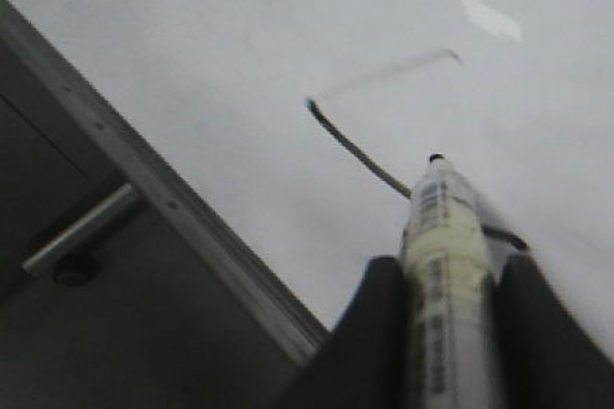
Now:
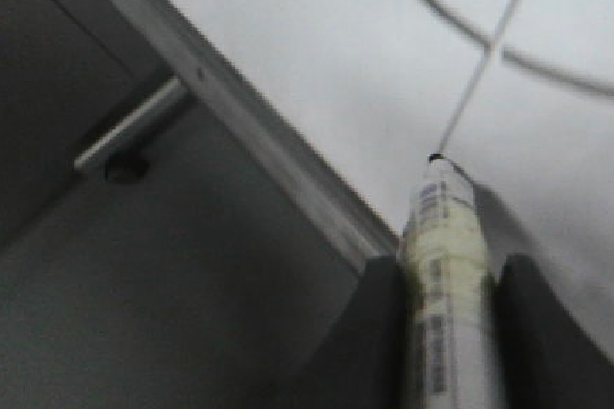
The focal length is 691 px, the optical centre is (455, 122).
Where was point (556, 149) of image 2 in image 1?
hidden
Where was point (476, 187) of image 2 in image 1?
hidden
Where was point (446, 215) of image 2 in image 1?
moved
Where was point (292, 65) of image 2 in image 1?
[253, 202]
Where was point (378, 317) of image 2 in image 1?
on the gripper
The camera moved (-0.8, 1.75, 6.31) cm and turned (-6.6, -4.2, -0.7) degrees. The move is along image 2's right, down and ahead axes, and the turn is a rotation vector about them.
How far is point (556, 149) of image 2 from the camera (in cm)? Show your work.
In image 1: hidden, so can't triangulate
Depth: about 17.6 cm
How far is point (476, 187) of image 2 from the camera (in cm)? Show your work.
In image 1: hidden, so can't triangulate
Depth: about 19.4 cm
